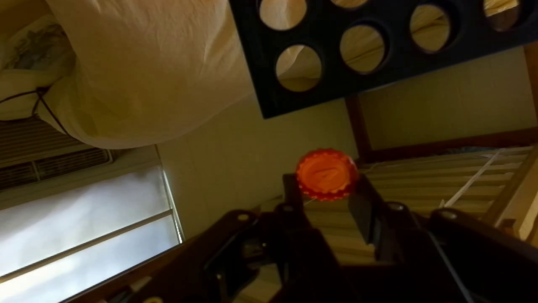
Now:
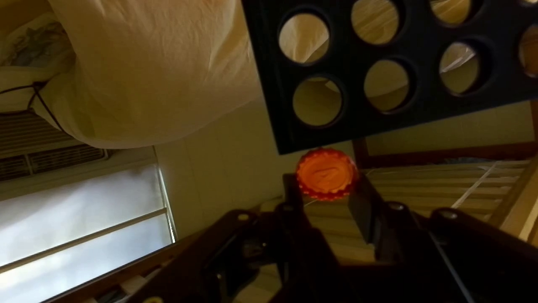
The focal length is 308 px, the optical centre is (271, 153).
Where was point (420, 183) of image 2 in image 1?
[424, 174]
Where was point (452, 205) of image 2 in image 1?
[455, 194]
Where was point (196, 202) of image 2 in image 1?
[201, 202]
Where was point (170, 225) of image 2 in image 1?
[177, 226]
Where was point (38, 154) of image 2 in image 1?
[44, 160]
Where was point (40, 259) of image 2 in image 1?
[50, 263]
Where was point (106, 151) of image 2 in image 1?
[110, 154]
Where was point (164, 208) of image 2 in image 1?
[170, 210]
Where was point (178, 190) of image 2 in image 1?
[183, 191]
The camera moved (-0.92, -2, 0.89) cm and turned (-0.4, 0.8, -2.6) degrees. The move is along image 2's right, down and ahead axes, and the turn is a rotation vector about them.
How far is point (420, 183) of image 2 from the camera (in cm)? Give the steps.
Match in image 1: (424, 174)
Lens distortion: small
Without the rotation = (424, 174) rotated by (0.4, -0.8, 2.6) degrees = (418, 178)
Disparity in y = 178 - 183 = -5 px, too small to triangulate
Estimated depth ≈ 141.0 cm
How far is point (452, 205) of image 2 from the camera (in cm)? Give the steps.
Match in image 1: (455, 194)
Lens distortion: small
Without the rotation = (455, 194) rotated by (0.4, -0.8, 2.6) degrees = (447, 200)
Disparity in x = 447 - 452 = -5 px, too small to triangulate
Estimated depth ≈ 106.5 cm
